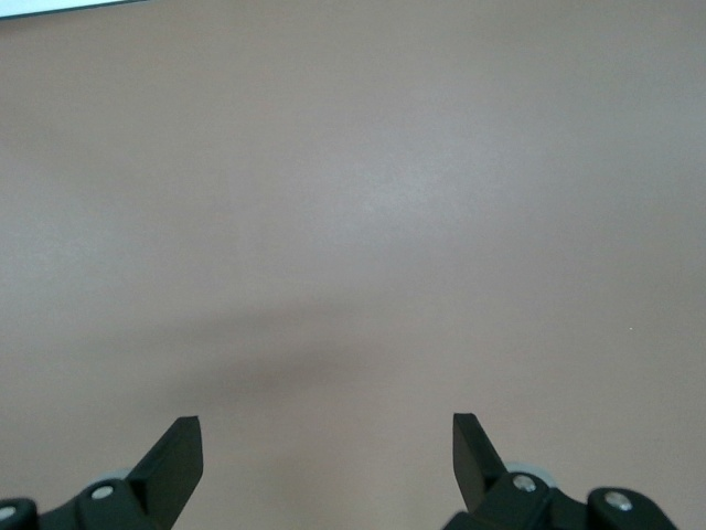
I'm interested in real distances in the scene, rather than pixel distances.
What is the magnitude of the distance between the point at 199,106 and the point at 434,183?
36.8cm

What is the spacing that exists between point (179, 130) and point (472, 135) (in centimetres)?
43.7

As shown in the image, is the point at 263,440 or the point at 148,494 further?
the point at 263,440

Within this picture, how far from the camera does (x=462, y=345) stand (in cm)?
65.8

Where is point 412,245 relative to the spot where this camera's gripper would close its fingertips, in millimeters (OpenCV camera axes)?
(96, -92, 484)

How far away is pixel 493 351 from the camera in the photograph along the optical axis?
65.9 centimetres

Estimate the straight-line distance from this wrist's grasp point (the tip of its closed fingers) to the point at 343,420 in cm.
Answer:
53.3

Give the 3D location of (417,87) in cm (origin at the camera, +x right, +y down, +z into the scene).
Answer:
(9.2, -26.5, 63.0)

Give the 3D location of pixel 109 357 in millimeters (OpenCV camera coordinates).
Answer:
(-379, 139, 653)

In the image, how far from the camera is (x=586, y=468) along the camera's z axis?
2.206 ft

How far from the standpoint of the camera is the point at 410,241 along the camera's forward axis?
0.648 m

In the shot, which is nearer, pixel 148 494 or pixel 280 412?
pixel 148 494

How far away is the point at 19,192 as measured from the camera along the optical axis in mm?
637

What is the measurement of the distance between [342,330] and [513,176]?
1.142 ft

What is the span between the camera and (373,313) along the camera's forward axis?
0.654 meters

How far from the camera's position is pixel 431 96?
0.631m

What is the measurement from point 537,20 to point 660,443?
2.228 ft

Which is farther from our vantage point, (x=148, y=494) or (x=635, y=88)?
(x=635, y=88)

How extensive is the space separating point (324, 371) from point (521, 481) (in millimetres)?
571

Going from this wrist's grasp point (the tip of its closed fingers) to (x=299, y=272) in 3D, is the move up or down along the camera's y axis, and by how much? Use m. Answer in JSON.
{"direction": "up", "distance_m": 0.052}

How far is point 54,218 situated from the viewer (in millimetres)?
640

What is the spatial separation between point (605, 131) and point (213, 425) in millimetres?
749

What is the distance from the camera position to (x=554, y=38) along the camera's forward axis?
62.5cm

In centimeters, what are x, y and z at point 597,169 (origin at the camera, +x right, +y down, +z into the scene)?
(36.5, -14.7, 63.9)

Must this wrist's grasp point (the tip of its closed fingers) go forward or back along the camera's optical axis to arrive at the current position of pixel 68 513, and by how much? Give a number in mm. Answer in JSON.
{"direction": "back", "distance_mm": 62}
